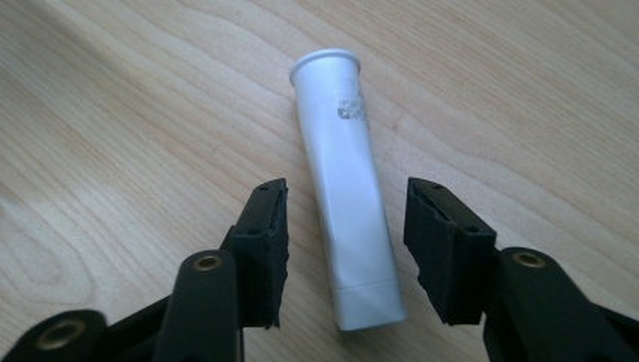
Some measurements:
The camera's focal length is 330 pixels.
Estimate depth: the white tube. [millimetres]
100 mm.
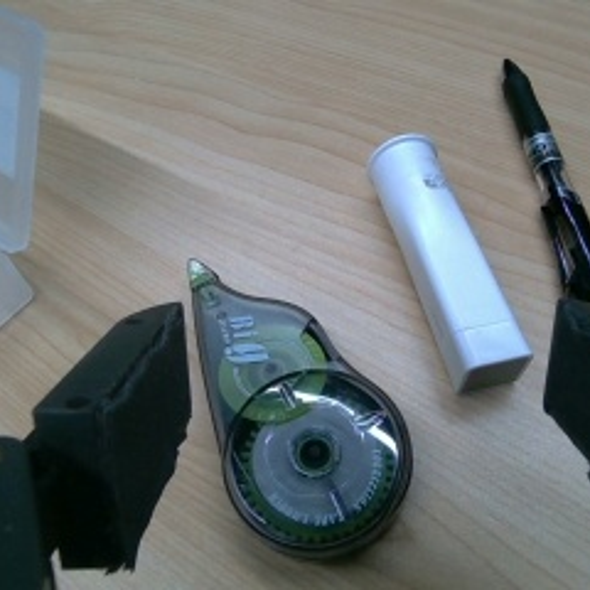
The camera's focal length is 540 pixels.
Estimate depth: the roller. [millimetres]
140 mm.
